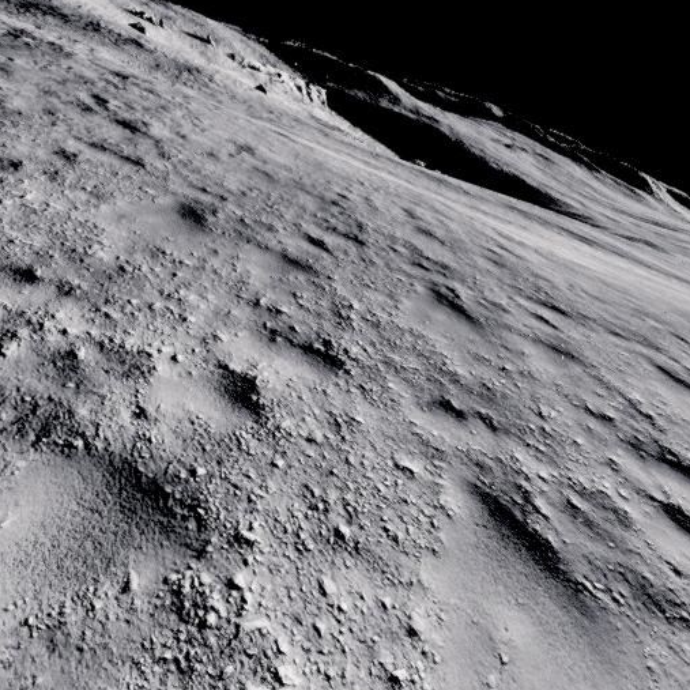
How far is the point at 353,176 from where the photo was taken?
47.2ft

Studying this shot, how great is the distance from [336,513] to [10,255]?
3864mm

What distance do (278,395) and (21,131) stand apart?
22.8ft

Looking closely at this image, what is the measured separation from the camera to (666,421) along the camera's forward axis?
5.55 meters

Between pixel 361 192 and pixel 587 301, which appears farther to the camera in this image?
pixel 361 192

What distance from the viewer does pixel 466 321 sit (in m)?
6.30

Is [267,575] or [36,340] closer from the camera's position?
[267,575]

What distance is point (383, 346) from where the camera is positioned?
4.94 meters

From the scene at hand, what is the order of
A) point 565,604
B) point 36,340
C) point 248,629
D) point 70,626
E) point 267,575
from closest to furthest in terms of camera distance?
point 70,626 → point 248,629 → point 267,575 → point 565,604 → point 36,340

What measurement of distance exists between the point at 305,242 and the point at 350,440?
427cm

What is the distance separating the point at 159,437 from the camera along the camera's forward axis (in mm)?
2945

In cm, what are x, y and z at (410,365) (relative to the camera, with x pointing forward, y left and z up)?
(478, -73, -21)

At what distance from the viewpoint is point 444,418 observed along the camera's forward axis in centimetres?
414

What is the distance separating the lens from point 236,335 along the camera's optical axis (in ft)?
13.9

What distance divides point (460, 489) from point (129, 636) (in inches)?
89.6

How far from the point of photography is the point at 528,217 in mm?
46196

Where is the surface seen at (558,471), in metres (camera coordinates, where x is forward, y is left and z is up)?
(3.98, -1.96, -1.14)

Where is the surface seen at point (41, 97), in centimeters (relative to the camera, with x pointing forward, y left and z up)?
(913, 638, 525)

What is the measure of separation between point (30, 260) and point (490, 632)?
15.7ft

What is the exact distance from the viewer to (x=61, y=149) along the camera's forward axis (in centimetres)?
698

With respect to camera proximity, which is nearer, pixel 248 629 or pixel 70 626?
pixel 70 626

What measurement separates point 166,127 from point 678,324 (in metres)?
13.8

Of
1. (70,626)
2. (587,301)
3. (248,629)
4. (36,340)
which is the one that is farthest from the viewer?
(587,301)
